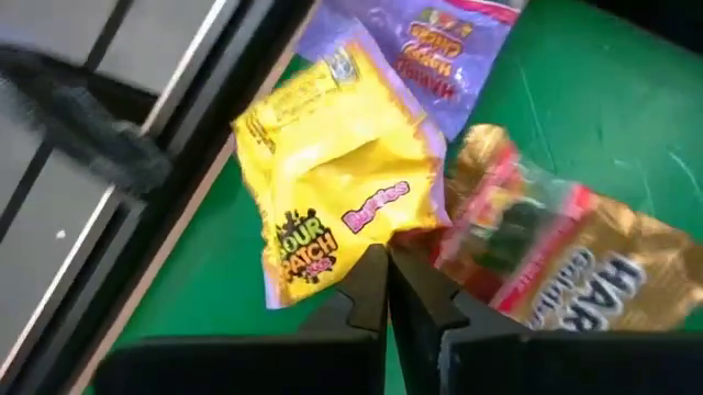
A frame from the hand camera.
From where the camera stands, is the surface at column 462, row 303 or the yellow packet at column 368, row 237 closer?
The surface at column 462, row 303 is nearer.
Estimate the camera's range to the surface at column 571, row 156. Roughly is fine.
Close to 11 cm.
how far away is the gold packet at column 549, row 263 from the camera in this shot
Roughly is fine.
That's 10 cm.
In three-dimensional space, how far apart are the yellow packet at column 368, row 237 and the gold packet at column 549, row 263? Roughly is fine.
About 5 cm.
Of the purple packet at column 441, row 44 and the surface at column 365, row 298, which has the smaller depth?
It looks like the surface at column 365, row 298 is nearer.
